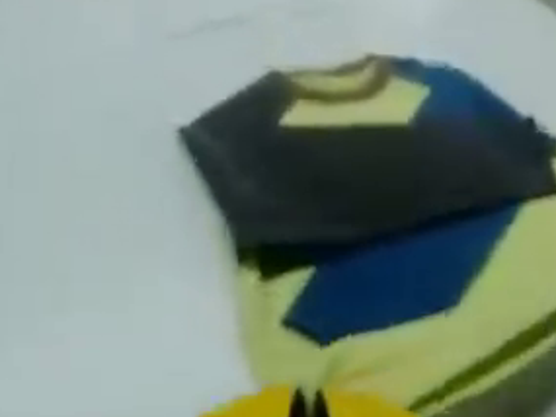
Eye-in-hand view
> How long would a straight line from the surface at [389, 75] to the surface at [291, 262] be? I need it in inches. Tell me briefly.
Roughly 9.8 in in a straight line.
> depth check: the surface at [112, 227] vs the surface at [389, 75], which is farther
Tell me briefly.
Probably the surface at [389, 75].
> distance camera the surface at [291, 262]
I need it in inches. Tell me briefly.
Around 10.8 in.
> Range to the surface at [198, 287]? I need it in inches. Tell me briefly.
Depth: 10.4 in.
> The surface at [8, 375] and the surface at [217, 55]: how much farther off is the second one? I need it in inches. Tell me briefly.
Estimated 8.7 in.
